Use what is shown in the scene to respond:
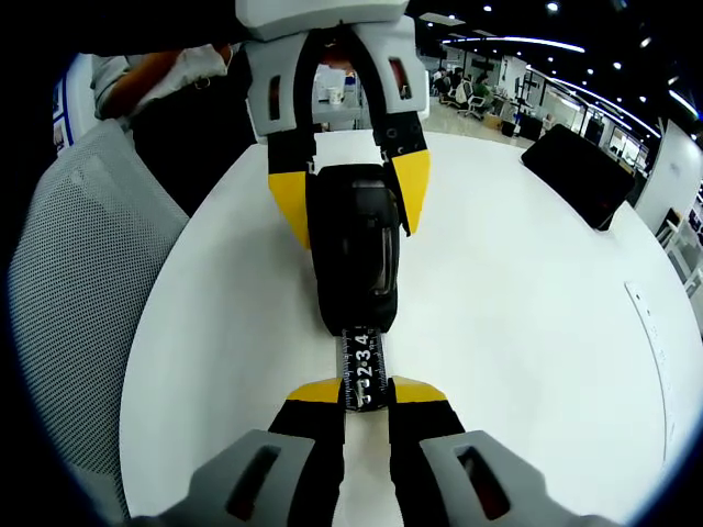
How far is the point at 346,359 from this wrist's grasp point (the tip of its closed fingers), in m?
0.017

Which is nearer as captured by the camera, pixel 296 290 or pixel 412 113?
pixel 412 113

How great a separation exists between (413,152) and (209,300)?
185mm

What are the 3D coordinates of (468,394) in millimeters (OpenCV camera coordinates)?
(66, 76, 117)

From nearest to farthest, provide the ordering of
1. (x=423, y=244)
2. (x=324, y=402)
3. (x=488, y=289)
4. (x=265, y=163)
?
1. (x=324, y=402)
2. (x=488, y=289)
3. (x=423, y=244)
4. (x=265, y=163)

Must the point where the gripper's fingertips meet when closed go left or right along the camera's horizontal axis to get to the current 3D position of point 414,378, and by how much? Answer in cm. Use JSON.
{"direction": "right", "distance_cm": 2.9}

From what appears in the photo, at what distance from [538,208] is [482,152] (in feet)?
0.624

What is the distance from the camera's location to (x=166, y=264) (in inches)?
7.67

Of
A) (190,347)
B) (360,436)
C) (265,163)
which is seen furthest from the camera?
(265,163)

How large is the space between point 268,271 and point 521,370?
8.19 inches

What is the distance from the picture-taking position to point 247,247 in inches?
8.02

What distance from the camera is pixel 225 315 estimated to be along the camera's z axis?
155 mm

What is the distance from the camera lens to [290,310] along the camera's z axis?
160 millimetres

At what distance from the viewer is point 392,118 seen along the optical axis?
0.325ft

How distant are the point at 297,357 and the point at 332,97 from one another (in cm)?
114.2

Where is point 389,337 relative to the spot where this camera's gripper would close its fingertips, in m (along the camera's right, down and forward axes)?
(0.015, -0.018, 0.020)

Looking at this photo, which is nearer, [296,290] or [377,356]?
[377,356]

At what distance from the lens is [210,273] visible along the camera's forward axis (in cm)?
18.4

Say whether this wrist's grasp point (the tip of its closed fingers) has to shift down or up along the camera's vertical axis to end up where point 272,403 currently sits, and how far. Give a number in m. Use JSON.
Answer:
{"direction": "down", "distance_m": 0.018}

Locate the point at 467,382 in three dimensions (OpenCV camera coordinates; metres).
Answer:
(0.067, 0.070, 0.122)

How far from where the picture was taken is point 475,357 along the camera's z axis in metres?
0.132

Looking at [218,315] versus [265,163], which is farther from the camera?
[265,163]

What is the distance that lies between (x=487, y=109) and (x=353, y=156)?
15.520 feet

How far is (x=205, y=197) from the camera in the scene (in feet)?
0.980

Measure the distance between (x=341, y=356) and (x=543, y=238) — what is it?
0.828 ft

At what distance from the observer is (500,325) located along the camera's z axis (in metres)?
0.146

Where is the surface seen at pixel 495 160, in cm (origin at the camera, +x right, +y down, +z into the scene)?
(25.6, -20.5, 35.0)
